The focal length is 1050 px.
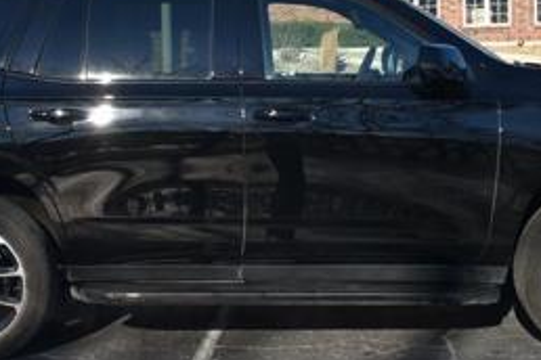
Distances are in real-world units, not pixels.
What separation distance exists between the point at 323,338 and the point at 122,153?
1.47 m

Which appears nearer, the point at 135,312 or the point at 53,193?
the point at 53,193

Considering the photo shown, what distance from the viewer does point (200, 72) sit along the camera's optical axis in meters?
5.02

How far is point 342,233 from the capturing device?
4.96 m

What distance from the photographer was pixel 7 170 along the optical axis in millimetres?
5070

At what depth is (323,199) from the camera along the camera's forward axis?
4.94m

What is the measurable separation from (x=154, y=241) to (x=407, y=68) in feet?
4.83

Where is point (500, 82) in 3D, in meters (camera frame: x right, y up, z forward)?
(1.09, 0.46, 4.98)

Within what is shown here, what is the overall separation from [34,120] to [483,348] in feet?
8.16

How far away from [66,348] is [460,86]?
2.40 m

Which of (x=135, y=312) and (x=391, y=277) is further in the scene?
(x=135, y=312)

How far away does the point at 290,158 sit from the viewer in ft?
16.1

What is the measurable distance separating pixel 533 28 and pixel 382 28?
87.5 feet

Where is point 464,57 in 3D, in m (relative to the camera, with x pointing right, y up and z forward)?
(0.92, 0.58, 4.95)

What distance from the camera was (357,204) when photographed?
4.93 metres

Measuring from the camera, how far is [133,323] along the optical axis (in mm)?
5904

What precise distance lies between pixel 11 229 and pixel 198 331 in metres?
1.20

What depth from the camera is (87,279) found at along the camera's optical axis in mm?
5142

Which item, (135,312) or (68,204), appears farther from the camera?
(135,312)

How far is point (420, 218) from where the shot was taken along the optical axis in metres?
4.95

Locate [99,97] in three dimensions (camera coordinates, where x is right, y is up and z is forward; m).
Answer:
(-0.82, 0.40, 5.00)
